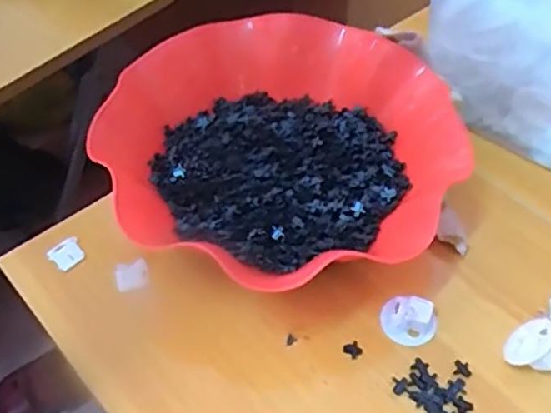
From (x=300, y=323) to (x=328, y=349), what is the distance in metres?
0.022

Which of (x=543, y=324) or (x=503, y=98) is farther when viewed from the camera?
(x=503, y=98)

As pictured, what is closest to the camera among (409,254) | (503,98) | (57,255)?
(409,254)

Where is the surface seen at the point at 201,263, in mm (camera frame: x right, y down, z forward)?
(-46, 35, 392)

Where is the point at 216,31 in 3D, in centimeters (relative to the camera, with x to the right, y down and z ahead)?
(-4.0, -11.9, 42.9)

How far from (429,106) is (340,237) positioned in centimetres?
10.4

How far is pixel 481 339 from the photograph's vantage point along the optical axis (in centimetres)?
37.0

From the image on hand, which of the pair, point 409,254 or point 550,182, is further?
point 550,182

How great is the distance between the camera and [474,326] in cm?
37.5

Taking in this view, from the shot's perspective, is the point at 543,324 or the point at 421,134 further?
the point at 421,134

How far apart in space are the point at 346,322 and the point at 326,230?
0.186ft

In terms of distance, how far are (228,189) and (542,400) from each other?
0.712 ft

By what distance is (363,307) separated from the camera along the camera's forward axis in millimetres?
380

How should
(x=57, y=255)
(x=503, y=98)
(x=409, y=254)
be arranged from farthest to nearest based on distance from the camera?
(x=503, y=98) > (x=57, y=255) > (x=409, y=254)

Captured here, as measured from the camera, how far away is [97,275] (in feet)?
1.289

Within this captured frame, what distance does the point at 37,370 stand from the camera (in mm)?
799

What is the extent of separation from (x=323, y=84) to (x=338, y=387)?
21.2 centimetres

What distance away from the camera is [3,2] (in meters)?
0.558

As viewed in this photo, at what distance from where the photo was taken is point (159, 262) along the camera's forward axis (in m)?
0.398

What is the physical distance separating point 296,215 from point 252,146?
58 millimetres

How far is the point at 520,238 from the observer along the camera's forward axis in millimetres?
413

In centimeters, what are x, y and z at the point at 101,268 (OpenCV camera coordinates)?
(-10.9, 3.9, 39.5)

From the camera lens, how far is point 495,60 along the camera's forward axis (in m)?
0.424
